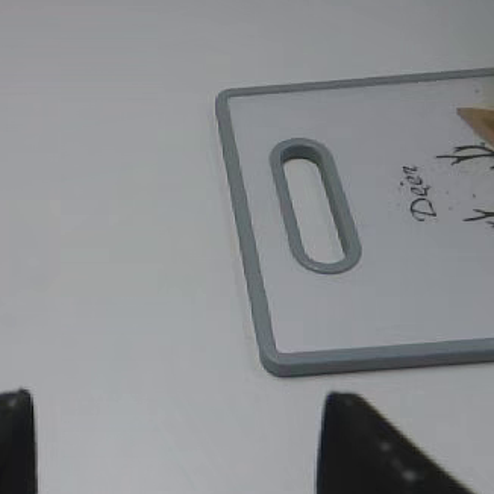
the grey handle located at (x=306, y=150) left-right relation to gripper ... Right.
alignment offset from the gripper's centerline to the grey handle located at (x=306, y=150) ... Right: 90 mm and down: 36 mm.
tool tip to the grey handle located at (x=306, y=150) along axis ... 374 mm.
